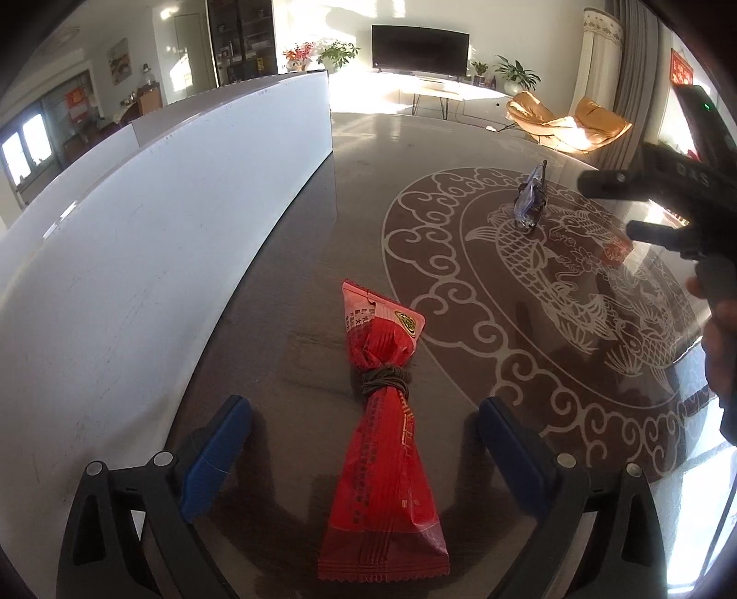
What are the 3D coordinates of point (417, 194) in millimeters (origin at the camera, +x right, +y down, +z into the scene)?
(48, -105, 219)

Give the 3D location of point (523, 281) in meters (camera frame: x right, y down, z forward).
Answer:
(0.105, -0.024, 0.160)

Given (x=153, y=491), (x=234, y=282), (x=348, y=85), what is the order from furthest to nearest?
(x=348, y=85), (x=234, y=282), (x=153, y=491)

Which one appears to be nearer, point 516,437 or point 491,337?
point 516,437

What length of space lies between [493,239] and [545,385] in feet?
0.370

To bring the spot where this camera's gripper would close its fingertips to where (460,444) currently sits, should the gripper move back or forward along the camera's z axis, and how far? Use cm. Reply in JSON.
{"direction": "back", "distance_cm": 2.5}

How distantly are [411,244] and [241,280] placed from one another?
0.111m

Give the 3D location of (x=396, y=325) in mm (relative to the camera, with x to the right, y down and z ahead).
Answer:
(14, 2, 110)

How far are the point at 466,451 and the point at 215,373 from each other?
0.122 m

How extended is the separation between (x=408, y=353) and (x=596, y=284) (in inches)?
6.80

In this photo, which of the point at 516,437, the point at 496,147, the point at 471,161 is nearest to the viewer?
the point at 516,437

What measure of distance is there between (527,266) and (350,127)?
0.332 m

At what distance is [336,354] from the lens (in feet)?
0.437

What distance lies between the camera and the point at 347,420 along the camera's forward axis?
0.114m

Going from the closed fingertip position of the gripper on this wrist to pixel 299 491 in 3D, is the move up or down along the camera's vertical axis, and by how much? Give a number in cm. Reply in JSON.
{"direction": "down", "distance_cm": 3.4}

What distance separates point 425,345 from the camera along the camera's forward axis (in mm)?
135

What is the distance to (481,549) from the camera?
0.078 metres

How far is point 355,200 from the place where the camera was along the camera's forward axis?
0.702 ft

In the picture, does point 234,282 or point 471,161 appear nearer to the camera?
point 234,282

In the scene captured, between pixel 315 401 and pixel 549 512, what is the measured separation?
0.327ft

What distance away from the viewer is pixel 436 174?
0.246 metres

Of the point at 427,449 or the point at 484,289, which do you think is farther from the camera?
the point at 484,289

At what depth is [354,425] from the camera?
11.3 cm

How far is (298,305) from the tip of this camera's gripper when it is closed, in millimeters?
58

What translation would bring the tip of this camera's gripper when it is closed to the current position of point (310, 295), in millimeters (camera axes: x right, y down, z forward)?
(-28, -48, 24)

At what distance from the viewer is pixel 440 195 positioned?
21.9cm

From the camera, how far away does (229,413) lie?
3.74 inches
